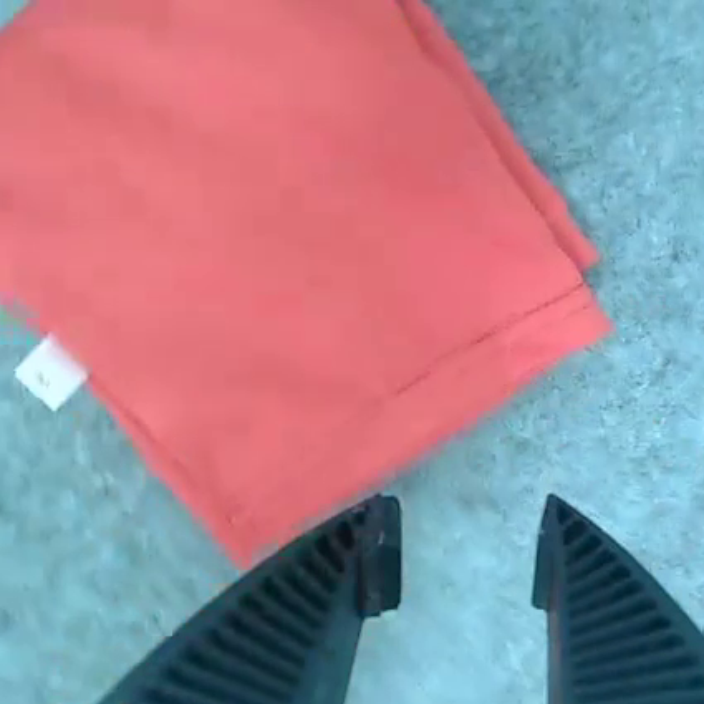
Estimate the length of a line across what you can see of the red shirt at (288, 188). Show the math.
Actual span ≈ 13.9 cm
Endpoints: (63, 344), (467, 65)
Span in the image = √((467 - 63)² + (344 - 65)²) = 491 px
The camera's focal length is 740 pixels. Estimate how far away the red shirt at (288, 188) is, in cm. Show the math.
Distance from the camera = focal length × actual span / span in the image = 740 × 13.9 / 491 = 20.9 cm
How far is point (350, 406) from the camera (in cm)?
22.0
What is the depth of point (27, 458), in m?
0.244
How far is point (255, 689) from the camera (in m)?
0.087
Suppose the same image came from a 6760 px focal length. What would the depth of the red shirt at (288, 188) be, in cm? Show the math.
Distance from the camera = focal length × actual span / span in the image = 6760 × 13.9 / 491 = 191.4 cm
